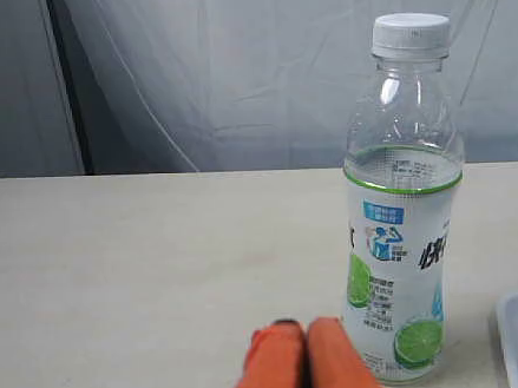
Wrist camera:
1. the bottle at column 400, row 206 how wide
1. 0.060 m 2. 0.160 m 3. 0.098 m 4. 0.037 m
1.
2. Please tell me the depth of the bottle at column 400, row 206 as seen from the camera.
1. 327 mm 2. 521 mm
1.
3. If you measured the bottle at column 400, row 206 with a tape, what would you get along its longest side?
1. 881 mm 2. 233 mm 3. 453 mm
2.
